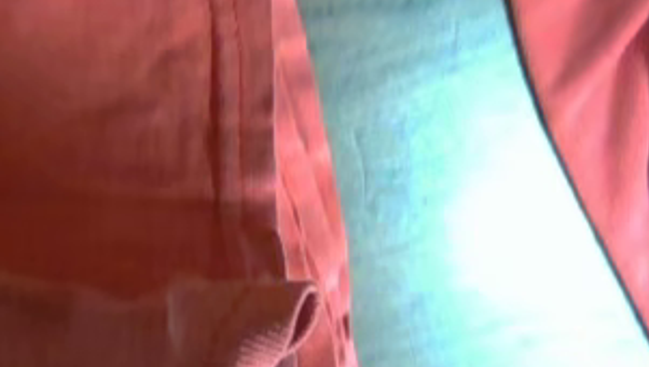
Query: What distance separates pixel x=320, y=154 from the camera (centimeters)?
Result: Approx. 21 centimeters.
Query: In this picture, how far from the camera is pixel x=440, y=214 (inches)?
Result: Approx. 9 inches.
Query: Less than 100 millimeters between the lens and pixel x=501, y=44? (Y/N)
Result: N.
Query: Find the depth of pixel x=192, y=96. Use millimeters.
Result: Approx. 188 millimeters.
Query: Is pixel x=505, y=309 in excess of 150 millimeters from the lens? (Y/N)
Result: Y.
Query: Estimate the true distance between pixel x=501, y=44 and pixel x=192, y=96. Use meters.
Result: Approx. 0.09 meters.
